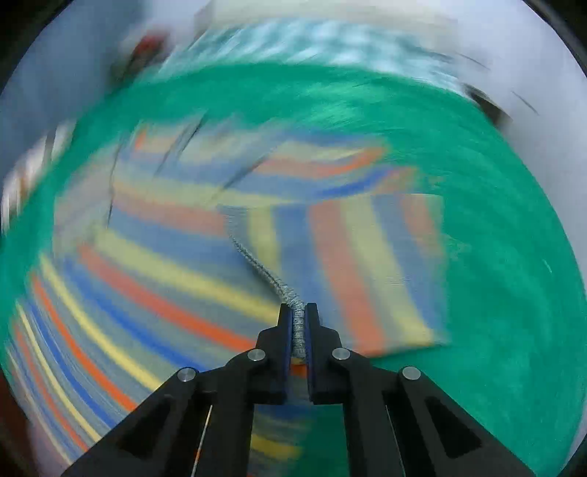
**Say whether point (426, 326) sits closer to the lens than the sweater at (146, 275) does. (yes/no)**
yes

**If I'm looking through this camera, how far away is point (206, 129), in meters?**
approximately 0.297 meters

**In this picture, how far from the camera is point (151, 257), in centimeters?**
approximately 17.6 centimeters

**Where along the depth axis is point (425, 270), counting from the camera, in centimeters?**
approximately 16.2 centimeters

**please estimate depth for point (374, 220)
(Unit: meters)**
approximately 0.187 meters

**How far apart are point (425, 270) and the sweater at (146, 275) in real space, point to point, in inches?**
approximately 9.3 inches

